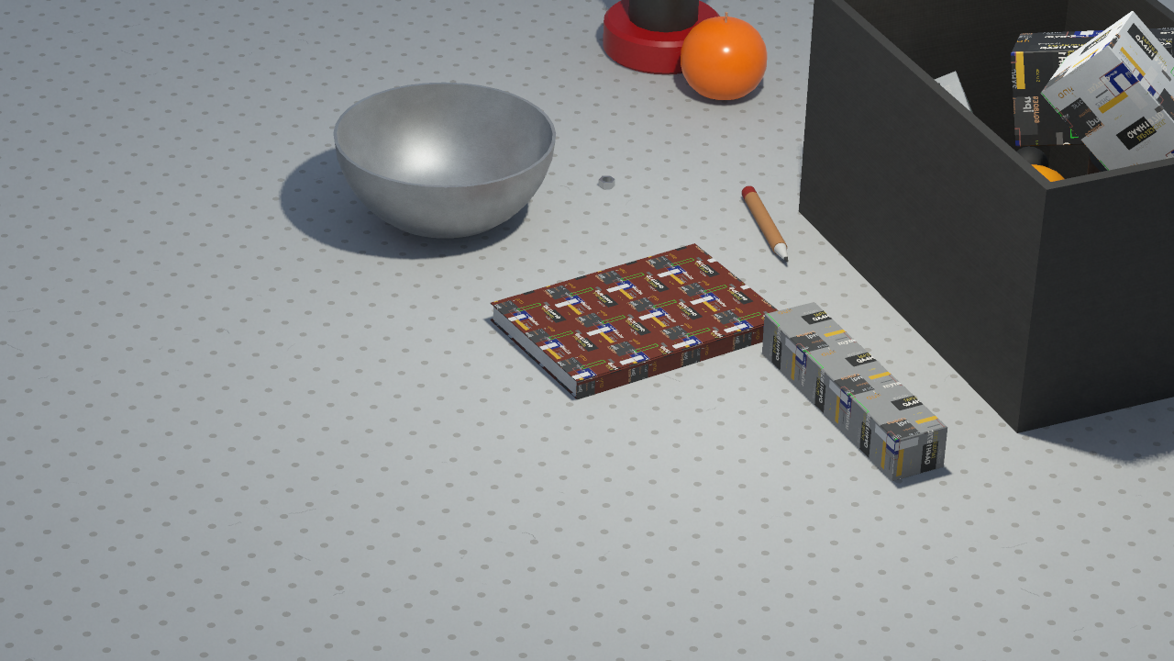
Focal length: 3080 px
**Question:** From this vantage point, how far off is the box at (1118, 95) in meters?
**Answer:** 2.39m

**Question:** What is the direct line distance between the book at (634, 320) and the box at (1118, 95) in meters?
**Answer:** 0.43m

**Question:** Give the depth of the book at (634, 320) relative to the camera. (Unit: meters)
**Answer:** 2.53m

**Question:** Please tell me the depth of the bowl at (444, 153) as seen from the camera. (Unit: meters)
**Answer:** 2.75m

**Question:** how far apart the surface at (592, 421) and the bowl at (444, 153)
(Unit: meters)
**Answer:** 0.42m

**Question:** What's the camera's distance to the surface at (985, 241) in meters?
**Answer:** 2.42m

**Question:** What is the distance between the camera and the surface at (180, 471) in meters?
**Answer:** 2.36m

